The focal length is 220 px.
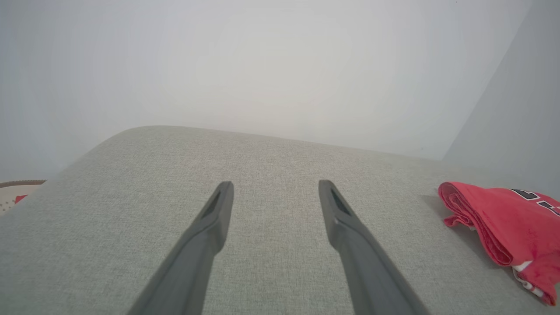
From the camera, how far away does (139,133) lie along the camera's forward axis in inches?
17.59

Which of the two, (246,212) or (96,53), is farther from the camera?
(96,53)

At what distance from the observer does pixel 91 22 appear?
54.7 centimetres

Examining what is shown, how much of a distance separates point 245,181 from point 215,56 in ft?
1.423

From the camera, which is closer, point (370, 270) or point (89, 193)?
point (370, 270)

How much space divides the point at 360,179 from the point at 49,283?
0.399 metres

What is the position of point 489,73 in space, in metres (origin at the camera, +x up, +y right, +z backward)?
(0.234, 0.653, -0.635)

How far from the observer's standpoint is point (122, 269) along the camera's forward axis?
0.633ft

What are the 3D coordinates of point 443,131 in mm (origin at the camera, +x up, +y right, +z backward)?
(62, 570, -729)

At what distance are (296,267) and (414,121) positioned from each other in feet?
2.272

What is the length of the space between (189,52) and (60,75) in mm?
412

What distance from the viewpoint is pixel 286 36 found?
57.9 centimetres

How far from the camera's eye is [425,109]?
27.15 inches

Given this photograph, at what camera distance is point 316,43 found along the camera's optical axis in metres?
0.589

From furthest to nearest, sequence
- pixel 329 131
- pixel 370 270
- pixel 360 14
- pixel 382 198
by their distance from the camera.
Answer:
pixel 329 131 → pixel 360 14 → pixel 382 198 → pixel 370 270

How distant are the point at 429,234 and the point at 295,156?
23.7cm

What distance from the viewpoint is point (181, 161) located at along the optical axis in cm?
35.4

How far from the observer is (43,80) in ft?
2.035

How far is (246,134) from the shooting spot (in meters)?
0.495

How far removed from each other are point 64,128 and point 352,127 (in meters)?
0.972

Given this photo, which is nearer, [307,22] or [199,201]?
[199,201]

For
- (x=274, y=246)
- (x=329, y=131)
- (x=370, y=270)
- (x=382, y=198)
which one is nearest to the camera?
(x=370, y=270)

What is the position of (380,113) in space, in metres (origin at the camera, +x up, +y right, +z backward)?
(0.117, 0.330, -0.694)
